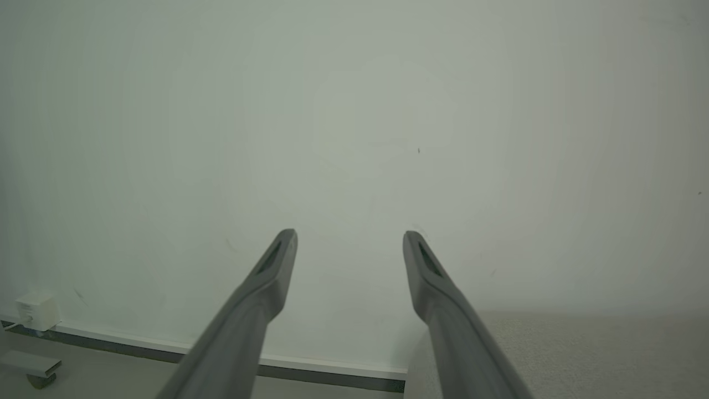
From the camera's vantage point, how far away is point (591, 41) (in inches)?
16.96

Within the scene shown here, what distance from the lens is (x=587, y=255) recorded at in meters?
0.533

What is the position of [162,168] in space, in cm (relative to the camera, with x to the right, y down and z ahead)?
(-41.7, -11.7, 58.3)

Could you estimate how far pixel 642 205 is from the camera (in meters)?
0.491

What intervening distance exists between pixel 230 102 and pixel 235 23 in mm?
140

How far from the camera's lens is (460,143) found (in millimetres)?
504

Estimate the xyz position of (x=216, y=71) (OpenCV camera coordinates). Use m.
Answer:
(-0.265, -0.293, 0.517)

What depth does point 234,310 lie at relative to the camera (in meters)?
0.073

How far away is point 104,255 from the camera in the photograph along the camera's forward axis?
664 millimetres

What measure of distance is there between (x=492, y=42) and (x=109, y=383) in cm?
114.2

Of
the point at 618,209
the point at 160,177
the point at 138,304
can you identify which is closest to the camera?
the point at 618,209

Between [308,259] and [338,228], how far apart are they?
0.102 meters

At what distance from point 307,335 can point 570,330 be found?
1.748ft

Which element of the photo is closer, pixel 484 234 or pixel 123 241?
pixel 484 234

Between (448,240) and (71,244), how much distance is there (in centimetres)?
93.2

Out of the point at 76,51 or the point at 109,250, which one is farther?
the point at 109,250

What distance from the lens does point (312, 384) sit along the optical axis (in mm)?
694

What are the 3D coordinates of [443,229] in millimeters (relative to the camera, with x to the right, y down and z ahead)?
(188, 16, 555)

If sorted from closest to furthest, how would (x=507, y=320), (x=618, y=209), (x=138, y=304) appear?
(x=507, y=320), (x=618, y=209), (x=138, y=304)

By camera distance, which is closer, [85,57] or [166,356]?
[85,57]

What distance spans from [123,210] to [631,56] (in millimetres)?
1065

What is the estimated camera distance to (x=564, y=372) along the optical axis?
1.024 ft

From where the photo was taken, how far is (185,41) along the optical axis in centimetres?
50.8
